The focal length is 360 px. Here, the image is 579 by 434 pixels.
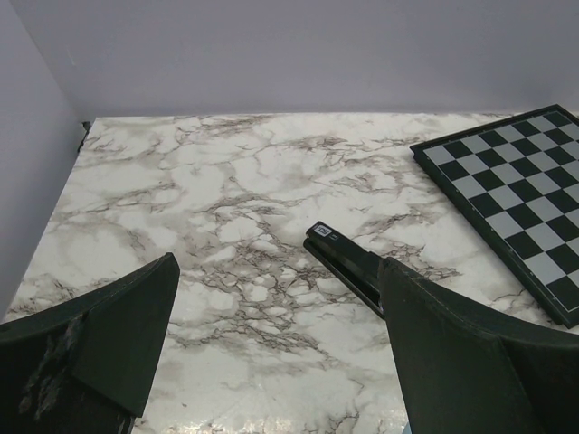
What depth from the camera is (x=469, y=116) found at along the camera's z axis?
63.8cm

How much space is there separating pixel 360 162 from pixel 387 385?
1.079ft

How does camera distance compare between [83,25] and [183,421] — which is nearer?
[183,421]

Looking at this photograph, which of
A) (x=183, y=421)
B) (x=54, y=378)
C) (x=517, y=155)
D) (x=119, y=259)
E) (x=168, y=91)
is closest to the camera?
(x=54, y=378)

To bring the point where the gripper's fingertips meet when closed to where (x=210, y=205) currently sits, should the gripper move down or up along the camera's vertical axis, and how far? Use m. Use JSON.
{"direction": "up", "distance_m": 0.041}

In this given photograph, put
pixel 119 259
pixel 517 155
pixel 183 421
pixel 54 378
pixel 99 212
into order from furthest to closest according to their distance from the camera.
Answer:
pixel 517 155, pixel 99 212, pixel 119 259, pixel 183 421, pixel 54 378

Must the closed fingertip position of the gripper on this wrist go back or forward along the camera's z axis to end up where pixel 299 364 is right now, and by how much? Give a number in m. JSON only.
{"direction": "forward", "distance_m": 0.229}

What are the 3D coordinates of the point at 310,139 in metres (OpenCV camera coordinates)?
(0.031, -0.136, 0.593)

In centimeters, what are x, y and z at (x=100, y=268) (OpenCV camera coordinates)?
(-24.1, 5.9, 44.4)

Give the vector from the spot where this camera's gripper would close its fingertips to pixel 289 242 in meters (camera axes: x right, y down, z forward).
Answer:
(0.003, 0.010, 0.321)

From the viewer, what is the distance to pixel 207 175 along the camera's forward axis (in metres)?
0.541

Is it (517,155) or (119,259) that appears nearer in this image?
(119,259)

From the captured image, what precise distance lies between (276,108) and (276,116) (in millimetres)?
18

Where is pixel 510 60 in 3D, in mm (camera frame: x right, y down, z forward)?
(362, -266, 579)

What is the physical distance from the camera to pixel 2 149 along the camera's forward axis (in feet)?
1.489

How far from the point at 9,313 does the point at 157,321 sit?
401 millimetres

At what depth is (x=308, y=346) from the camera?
390 mm

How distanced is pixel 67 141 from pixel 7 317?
12.47 inches

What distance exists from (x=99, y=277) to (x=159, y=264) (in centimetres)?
36.2

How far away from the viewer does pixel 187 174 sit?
54.2cm

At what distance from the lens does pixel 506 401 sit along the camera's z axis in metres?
0.063

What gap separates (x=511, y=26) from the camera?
536 millimetres

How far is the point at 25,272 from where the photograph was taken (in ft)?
1.437

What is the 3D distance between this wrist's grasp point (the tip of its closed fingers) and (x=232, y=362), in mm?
271

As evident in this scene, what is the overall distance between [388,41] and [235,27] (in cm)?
23.6

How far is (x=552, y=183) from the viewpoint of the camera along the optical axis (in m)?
0.511
